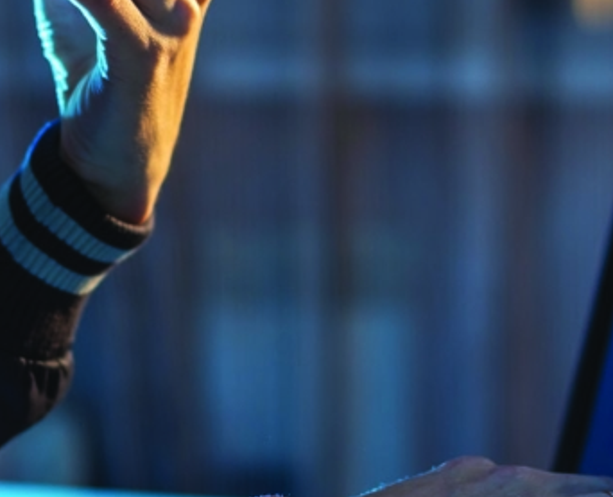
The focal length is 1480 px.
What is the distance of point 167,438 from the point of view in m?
1.92

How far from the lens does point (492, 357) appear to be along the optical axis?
6.50ft

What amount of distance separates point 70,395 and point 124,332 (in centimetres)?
11

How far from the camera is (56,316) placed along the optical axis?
105 cm

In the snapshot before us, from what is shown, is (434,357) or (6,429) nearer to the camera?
(6,429)

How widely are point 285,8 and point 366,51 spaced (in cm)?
12

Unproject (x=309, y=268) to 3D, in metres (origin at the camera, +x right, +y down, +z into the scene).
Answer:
(0.00, 0.03, 1.94)

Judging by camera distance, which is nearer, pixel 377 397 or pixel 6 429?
pixel 6 429

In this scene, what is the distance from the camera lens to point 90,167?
105 centimetres

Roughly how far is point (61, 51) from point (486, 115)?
901 mm

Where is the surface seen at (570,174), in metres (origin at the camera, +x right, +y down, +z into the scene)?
(0.35, -0.10, 2.00)

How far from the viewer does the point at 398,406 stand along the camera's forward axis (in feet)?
6.52

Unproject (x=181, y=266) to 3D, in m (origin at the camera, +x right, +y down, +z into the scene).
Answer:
(-0.16, 0.02, 1.90)

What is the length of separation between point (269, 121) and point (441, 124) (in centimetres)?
23

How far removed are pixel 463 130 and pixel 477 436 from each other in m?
0.40

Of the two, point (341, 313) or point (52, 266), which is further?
point (341, 313)

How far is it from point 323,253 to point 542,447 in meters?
0.38

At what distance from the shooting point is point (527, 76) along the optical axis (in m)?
1.99

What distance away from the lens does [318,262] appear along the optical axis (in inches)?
76.6

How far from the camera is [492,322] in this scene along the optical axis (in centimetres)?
198

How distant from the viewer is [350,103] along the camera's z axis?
6.36 ft
